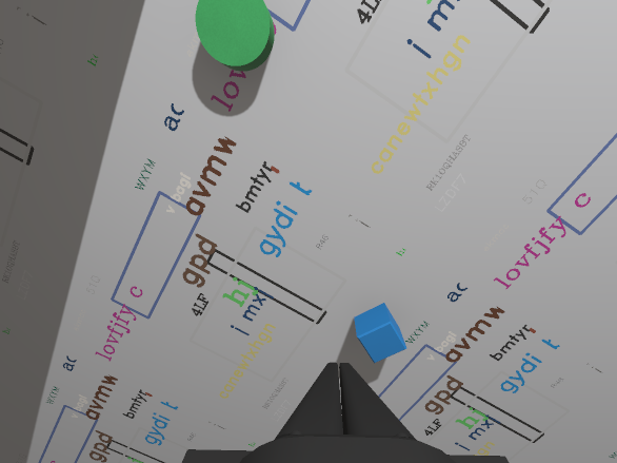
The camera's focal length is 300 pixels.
The distance from the camera to the cube at pixel (379, 333) minus the distance to the cap at pixel (235, 26) comes out to 37 mm.
The spot at pixel (47, 314) lies at roughly 236 mm from the camera.
By my estimate, the spot at pixel (63, 312) is 234 mm from the camera.
The distance separating the cube at pixel (379, 333) and the spot at pixel (438, 274) is roughly 58 mm.
The estimated depth of the spot at pixel (216, 315) from the camera is 227 mm.
In camera coordinates, the spot at pixel (199, 263) has a depth of 214 mm.
In camera coordinates, the spot at pixel (438, 274) has a depth of 206 mm.
